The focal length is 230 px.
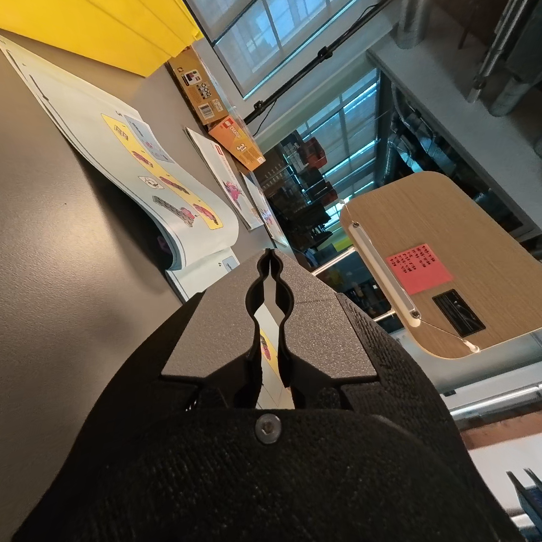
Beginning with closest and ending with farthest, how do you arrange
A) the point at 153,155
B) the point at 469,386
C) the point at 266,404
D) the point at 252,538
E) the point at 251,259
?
1. the point at 252,538
2. the point at 251,259
3. the point at 266,404
4. the point at 153,155
5. the point at 469,386

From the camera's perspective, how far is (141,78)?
12.75 inches

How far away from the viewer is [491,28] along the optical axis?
2278mm

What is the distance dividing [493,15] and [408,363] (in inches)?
154.04

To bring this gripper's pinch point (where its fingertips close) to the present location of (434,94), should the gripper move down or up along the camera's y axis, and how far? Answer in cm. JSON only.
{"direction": "up", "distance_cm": 198.5}

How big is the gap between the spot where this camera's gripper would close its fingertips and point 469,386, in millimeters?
4378

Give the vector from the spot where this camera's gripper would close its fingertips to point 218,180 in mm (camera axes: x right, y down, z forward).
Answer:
(-89, -140, 234)

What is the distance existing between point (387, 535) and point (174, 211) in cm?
19.4

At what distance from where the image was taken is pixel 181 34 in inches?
11.43

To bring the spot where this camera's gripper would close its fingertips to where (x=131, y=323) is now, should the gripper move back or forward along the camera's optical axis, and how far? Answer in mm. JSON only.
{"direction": "back", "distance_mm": 25}

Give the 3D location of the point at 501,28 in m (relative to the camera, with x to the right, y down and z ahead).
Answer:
(1.815, -1.913, 1.791)

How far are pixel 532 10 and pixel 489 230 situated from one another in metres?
2.748

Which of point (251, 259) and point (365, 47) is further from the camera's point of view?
point (365, 47)

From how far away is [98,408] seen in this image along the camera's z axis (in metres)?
0.058

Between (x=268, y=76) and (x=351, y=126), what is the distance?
2278 millimetres

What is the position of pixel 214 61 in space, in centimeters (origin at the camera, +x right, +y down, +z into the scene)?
(-66.1, -244.2, 265.6)

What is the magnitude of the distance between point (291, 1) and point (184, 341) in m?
3.895

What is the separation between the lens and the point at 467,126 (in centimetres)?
240.7

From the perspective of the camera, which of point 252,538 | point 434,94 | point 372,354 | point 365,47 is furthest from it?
point 365,47

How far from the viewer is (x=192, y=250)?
17.7cm

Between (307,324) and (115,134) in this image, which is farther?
(115,134)

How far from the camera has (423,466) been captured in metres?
0.045

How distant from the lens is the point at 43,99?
0.154 metres

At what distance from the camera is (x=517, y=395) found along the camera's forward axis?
3110 mm

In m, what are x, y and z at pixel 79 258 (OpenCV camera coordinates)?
(-0.102, -0.007, 0.122)

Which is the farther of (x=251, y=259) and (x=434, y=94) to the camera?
(x=434, y=94)

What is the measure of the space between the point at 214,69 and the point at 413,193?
3318 mm
